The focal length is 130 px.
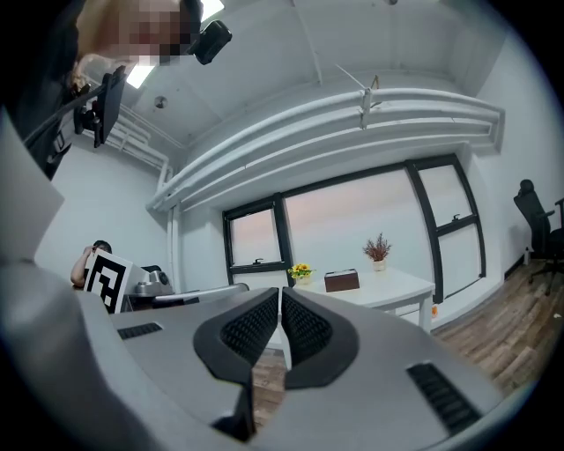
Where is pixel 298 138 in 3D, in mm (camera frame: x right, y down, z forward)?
(143, -777, 1082)

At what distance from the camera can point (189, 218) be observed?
190.8cm

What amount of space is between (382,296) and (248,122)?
2.338m

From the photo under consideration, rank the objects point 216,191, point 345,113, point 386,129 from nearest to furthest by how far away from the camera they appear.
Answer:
1. point 345,113
2. point 386,129
3. point 216,191

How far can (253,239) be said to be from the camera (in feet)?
5.842

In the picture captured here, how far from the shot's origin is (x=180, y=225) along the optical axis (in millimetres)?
1865

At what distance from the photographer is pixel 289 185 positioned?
5.053ft

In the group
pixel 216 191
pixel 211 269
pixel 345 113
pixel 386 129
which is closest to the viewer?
pixel 345 113

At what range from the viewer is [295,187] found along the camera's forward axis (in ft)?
5.272

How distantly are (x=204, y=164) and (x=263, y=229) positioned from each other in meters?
1.037

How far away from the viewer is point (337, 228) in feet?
4.718

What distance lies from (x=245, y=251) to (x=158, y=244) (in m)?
1.591

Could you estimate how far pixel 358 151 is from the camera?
1.130 metres

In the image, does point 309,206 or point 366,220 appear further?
point 309,206

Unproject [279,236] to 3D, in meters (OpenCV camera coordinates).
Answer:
(-0.032, 0.144, 1.584)

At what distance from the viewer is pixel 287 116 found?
33.50 inches

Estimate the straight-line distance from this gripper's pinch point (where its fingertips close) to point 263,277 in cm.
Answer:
167.1

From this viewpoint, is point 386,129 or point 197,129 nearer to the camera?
point 386,129

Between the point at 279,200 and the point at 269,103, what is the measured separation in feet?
4.915

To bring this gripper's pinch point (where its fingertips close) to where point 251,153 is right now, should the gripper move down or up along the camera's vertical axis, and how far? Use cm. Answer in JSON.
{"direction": "up", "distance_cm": 73.9}

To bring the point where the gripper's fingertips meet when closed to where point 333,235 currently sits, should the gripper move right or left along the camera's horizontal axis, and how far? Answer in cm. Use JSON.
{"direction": "right", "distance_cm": 58.2}

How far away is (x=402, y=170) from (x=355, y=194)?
2.286 ft

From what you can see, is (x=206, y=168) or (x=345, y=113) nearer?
(x=345, y=113)

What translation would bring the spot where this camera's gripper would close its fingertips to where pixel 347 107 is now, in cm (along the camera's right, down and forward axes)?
(50.4, -95.1, 65.5)

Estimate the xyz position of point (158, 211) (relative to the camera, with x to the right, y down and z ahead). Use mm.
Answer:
(-2198, -225, 1853)

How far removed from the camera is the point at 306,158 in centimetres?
133.8

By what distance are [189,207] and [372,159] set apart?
103.80 inches
